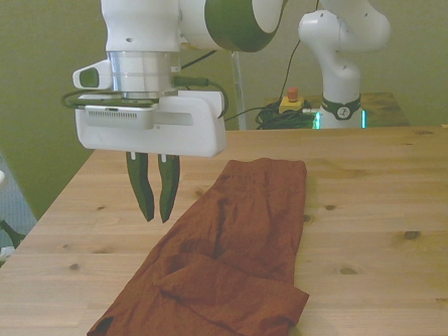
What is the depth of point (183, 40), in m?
0.51
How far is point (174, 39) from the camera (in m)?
0.47
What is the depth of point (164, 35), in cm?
45.5
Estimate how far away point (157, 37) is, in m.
0.45
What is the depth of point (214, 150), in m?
0.48
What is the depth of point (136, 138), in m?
0.50
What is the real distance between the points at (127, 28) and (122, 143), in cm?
14.7
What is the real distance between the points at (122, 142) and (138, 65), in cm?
11.2
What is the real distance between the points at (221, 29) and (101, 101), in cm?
17.9
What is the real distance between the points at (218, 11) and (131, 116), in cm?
17.1
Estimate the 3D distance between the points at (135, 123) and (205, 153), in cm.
10.0
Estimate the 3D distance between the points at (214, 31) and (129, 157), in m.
0.20
